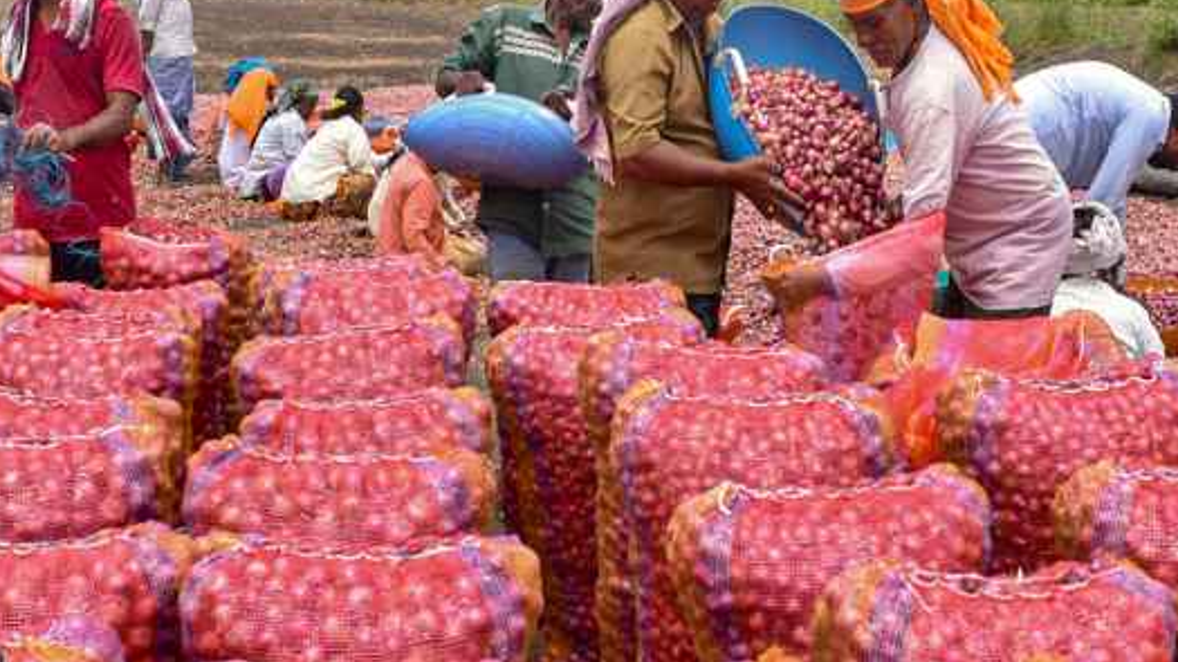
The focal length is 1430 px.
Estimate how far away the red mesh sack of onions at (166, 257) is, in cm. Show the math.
Edge pixels: (101, 254), (251, 254)
True size ≈ 35.0 cm
Size in pixels = 251 - 101 = 150 px
Depth = focal length · true size / size in pixels = 1430 · 35.0 / 150 = 333.7 cm
